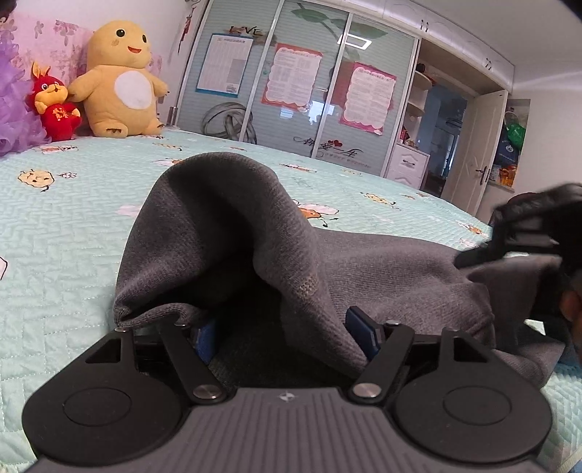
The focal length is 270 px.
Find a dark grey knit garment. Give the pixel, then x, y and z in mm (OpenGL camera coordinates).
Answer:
[226,226], at (-31, 11, -135)

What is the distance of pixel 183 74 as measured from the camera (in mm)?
1999

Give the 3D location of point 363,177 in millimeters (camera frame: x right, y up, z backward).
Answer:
(378, 345, -1283)

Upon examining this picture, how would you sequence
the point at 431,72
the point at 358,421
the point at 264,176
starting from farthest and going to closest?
the point at 431,72, the point at 264,176, the point at 358,421

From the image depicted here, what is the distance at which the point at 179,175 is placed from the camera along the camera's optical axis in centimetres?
12.8

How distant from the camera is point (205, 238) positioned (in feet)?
0.440

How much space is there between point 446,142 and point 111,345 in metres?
5.782

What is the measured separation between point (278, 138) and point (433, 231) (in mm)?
1953

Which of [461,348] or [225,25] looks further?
[225,25]

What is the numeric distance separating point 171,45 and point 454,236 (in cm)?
230.6

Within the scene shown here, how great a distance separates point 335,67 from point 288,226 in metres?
2.496

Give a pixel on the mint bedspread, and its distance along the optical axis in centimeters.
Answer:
(61,233), 19.8 centimeters

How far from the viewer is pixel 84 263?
17.3 cm

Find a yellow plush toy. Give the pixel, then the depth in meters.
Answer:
[120, 80], 0.799 meters

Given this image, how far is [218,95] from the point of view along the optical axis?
6.928ft

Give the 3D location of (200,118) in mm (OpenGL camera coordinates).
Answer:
(-787, 1165, -2187)

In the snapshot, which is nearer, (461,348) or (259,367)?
(461,348)

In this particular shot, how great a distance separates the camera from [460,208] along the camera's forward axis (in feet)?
8.364

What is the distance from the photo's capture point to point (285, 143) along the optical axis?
229.4cm

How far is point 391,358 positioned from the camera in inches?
2.88
